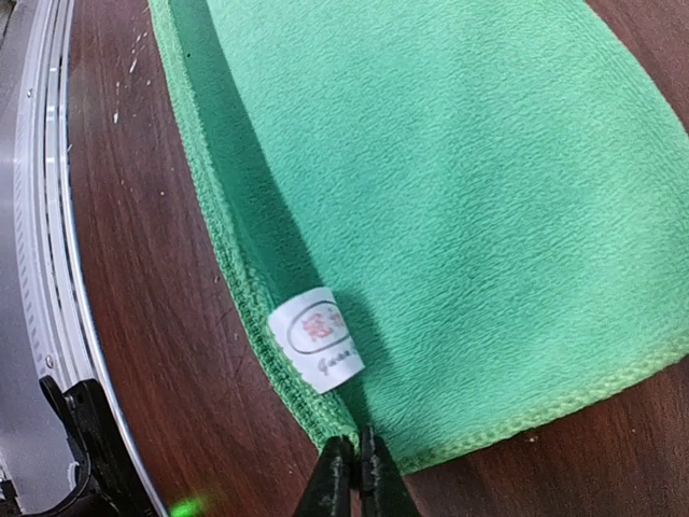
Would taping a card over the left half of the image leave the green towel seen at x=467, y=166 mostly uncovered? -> Yes.
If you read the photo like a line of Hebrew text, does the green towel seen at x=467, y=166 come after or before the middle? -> Before.
